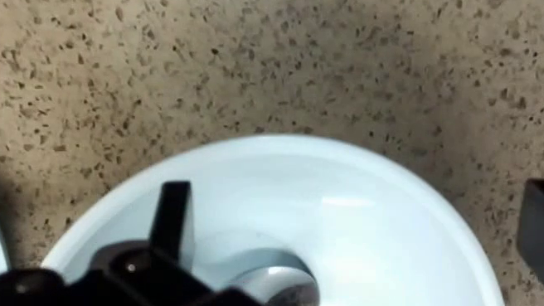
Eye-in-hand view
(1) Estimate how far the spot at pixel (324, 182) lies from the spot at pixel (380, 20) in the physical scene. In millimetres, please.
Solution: Approximately 86 mm.
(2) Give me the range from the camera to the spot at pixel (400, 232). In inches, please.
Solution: I'd say 10.3 in.
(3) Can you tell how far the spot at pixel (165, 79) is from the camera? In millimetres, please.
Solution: That's 274 mm.
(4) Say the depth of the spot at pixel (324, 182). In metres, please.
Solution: It's 0.266 m away.
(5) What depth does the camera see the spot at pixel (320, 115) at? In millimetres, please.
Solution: The depth is 293 mm.
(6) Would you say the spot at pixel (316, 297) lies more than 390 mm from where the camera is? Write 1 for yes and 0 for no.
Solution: 0
